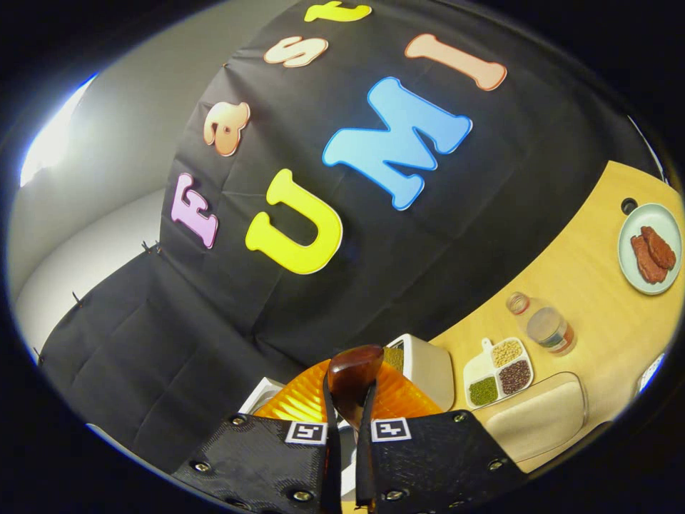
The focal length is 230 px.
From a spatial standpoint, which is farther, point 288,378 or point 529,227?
point 288,378

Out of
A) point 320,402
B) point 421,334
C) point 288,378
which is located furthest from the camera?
point 288,378

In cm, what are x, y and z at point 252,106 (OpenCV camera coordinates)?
(-30.8, -57.7, 57.5)

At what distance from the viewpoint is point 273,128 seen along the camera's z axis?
59.4 cm

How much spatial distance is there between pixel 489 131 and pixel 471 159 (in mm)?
113

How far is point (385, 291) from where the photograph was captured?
2.327ft

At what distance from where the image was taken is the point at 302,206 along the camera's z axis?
0.673 metres

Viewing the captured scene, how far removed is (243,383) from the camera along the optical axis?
0.946 meters

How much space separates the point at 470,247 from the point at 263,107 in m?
0.807

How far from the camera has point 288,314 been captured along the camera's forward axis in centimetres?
86.6

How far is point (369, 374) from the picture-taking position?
0.317 feet

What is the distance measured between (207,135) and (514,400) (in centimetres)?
127.3

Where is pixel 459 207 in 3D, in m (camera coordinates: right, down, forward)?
(0.305, -0.149, 0.538)

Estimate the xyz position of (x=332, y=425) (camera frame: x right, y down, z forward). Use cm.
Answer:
(-0.4, 7.5, 6.7)

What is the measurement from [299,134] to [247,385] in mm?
1271

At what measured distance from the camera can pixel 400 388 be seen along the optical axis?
0.312 ft

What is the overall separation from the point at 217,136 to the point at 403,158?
26.54 inches

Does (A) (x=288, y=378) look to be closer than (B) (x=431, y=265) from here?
No

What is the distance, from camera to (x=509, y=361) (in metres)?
0.331

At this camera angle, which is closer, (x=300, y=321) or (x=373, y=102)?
(x=373, y=102)

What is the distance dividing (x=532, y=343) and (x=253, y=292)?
0.921 meters

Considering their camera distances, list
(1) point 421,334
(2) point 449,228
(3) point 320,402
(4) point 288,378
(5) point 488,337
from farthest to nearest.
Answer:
(4) point 288,378 > (1) point 421,334 > (2) point 449,228 > (5) point 488,337 > (3) point 320,402

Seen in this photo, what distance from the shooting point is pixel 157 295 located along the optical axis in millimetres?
923
